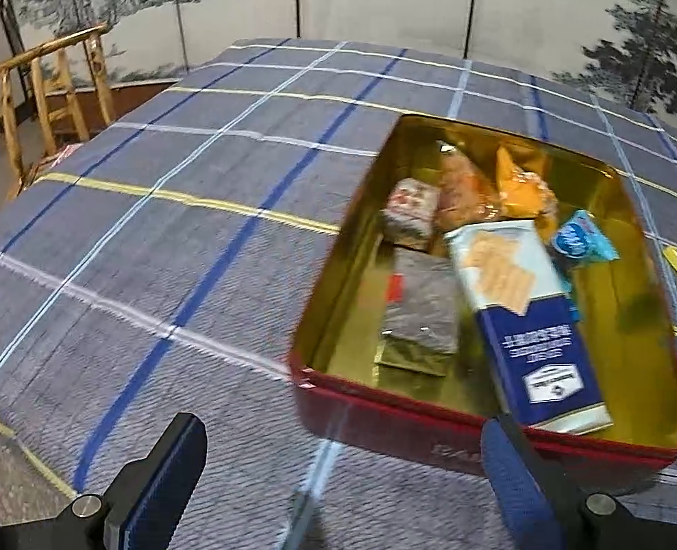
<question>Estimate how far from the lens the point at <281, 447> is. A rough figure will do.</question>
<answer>175 millimetres</answer>
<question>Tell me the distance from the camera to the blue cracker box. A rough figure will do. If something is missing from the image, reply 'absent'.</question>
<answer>186 millimetres</answer>
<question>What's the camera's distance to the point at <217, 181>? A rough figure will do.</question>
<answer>324 millimetres</answer>
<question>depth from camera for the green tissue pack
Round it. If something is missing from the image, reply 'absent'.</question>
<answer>absent</answer>
